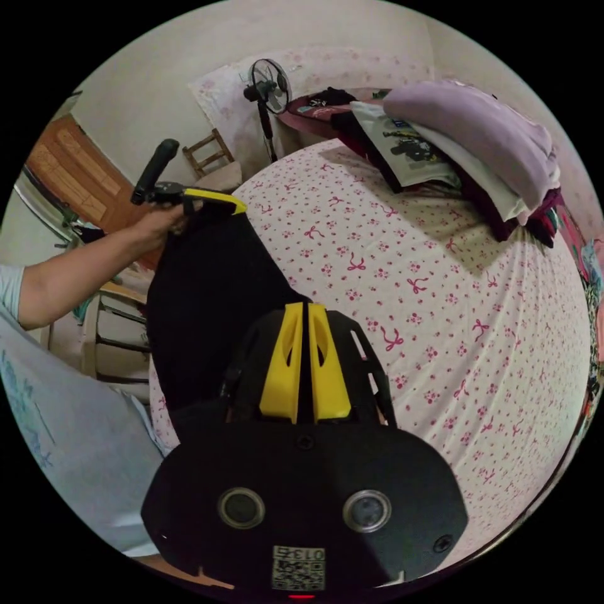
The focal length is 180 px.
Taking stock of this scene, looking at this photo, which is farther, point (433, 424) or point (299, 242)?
point (299, 242)

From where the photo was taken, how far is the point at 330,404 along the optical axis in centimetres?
6.1

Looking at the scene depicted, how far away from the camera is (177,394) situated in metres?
0.198

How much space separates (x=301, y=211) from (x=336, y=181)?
0.368 ft

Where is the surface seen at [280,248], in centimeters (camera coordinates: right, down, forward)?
(-3.7, -9.2, 27.2)

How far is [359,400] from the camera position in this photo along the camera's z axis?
62 millimetres

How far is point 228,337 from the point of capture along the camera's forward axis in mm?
211

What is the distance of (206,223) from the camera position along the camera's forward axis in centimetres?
29.3

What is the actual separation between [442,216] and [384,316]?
22.8cm

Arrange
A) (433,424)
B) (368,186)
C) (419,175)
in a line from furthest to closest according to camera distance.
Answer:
(368,186), (419,175), (433,424)

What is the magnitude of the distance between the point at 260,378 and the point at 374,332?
16.7 cm

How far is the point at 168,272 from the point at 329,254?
0.960 feet

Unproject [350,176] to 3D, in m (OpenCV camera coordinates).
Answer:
(0.098, -0.273, 0.305)

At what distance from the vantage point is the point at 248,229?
0.917ft

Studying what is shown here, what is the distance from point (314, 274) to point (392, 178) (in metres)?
0.227

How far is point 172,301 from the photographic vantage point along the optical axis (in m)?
0.246

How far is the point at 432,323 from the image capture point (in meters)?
0.187

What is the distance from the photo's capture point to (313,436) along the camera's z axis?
0.046 meters

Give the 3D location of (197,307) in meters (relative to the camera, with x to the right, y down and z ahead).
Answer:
(-0.155, 0.002, 0.233)

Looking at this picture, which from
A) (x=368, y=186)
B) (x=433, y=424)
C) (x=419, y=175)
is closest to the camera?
(x=433, y=424)

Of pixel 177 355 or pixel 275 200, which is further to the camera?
pixel 275 200

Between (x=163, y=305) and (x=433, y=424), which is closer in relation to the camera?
(x=433, y=424)

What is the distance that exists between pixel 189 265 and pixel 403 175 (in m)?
0.393
